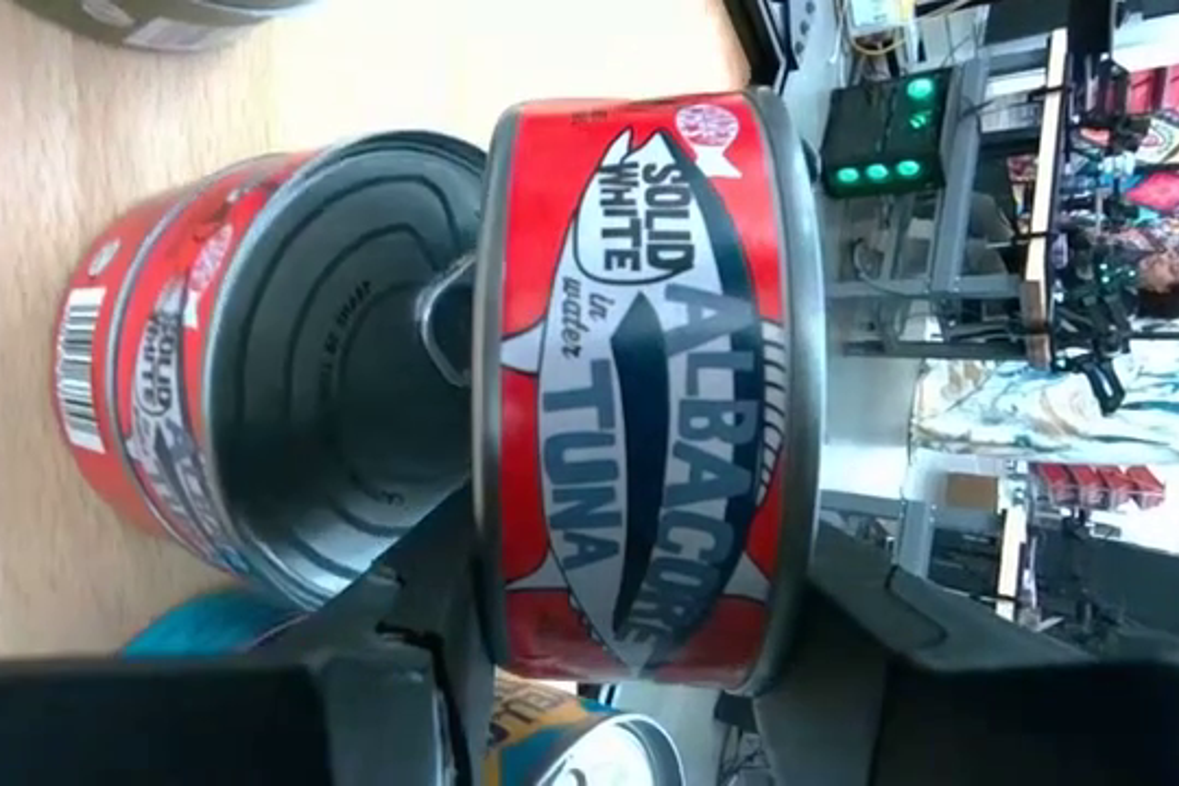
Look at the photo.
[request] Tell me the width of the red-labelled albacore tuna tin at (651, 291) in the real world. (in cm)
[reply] ~3.5cm
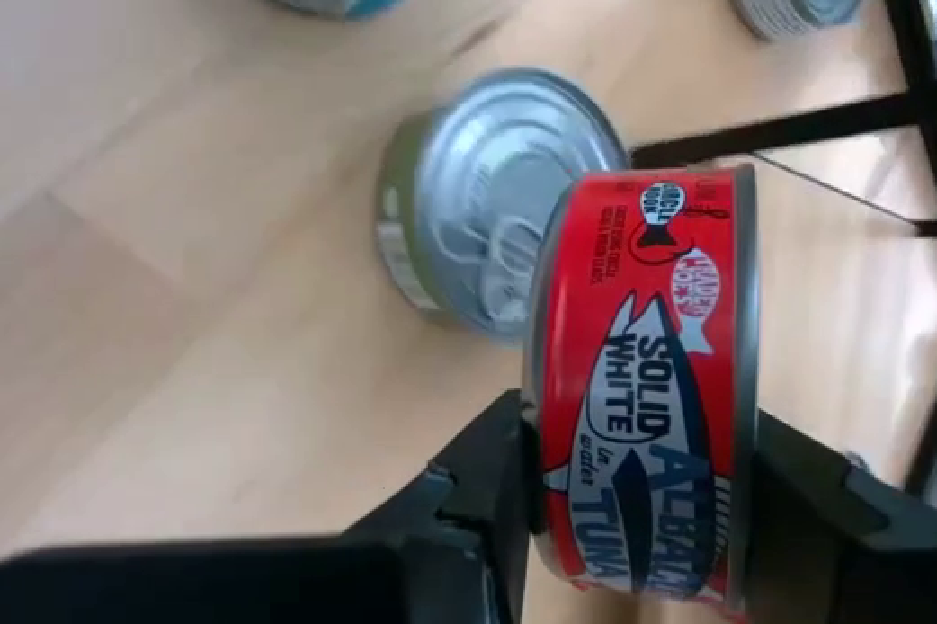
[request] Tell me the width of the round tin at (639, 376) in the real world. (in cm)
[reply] ~3.4cm
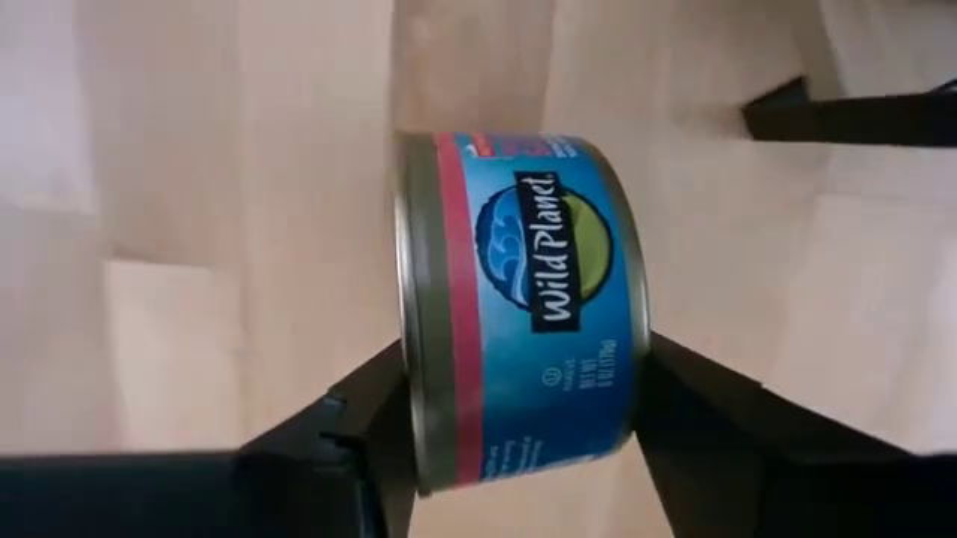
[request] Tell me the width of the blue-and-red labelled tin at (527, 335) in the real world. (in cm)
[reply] ~4.3cm
